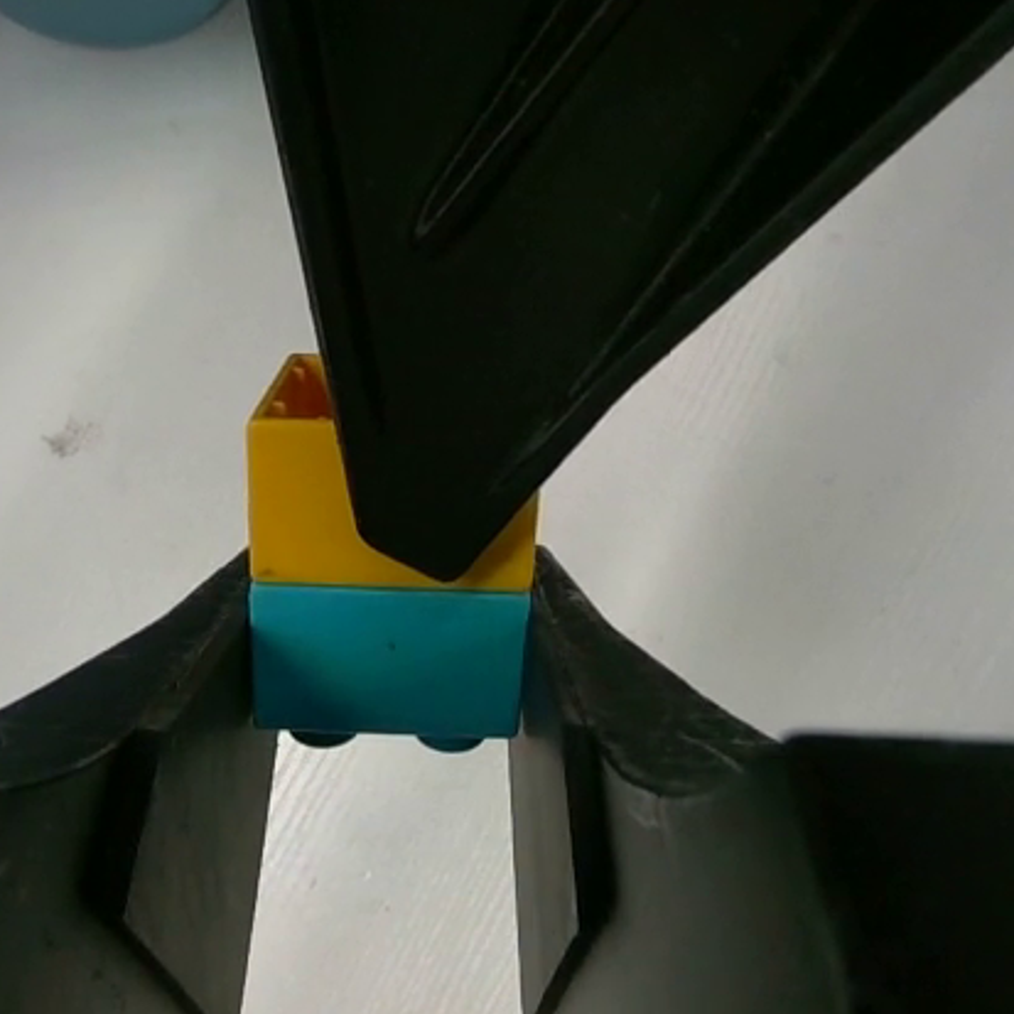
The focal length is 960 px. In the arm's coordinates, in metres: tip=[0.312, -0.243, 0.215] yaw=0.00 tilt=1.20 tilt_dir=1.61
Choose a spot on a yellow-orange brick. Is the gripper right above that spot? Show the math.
Yellow-orange brick: pixel (290, 502)
Spot straight below the gripper: (389, 569)
Error right in the picture ~ -0.005 m
Error up in the picture ~ -0.002 m
Picture right, in the arm's axes = (cos(yaw), sin(yaw)) = (cos(0.00), sin(0.00)) = (1.000, 0.000)
Picture up, in the arm's axes = (-sin(yaw), cos(yaw)) = (0.000, 1.000)
Move = error right * picture right + error up * picture up = -0.005 * (1.000, 0.000) + (-0.002) * (0.000, 1.000) = (-0.005, -0.002) m
New position = tip + move = (0.312, -0.243) + (-0.005, -0.002) = (0.307, -0.245) m
Distance to move = sqrt((-0.005)**2 + (-0.002)**2) = 0.005 m
Lined up (within 0.02 m)? 0.005 < 0.02, so yes
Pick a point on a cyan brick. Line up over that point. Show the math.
Cyan brick: pixel (384, 664)
Spot straight below the gripper: (389, 569)
Error right in the picture ~ 0.004 m
Error up in the picture ~ -0.018 m
Picture right, in the arm's axes = (cos(yaw), sin(yaw)) = (cos(0.00), sin(0.00)) = (1.000, 0.000)
Picture up, in the arm's axes = (-sin(yaw), cos(yaw)) = (0.000, 1.000)
Move = error right * picture right + error up * picture up = 0.004 * (1.000, 0.000) + (-0.018) * (0.000, 1.000) = (0.004, -0.018) m
New position = tip + move = (0.312, -0.243) + (0.004, -0.018) = (0.316, -0.261) m
Distance to move = sqrt(0.004**2 + (-0.018)**2) = 0.018 m
Lined up before the move (within 0.02 m)? 0.018 < 0.02, so yes
